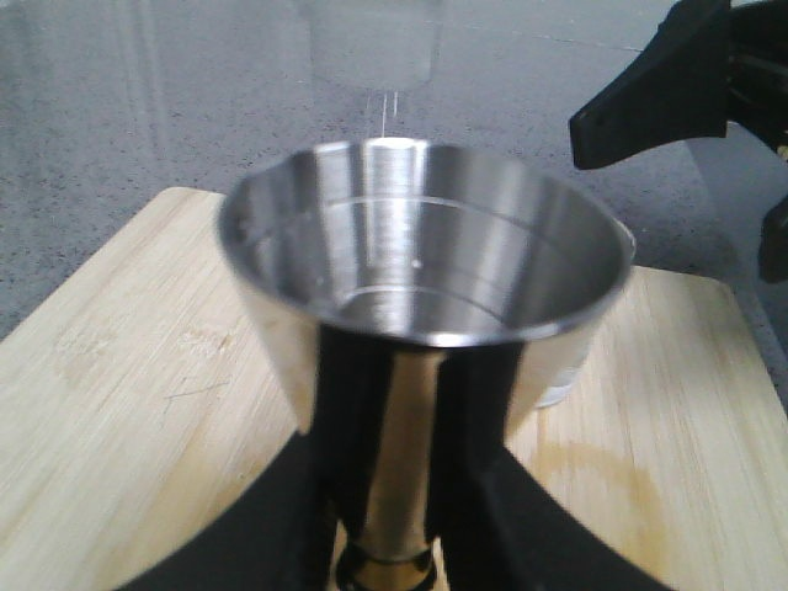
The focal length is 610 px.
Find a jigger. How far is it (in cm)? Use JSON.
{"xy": [422, 280], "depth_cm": 9.2}
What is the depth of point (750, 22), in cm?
22.3
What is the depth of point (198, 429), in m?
0.19
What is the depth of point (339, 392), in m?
0.06
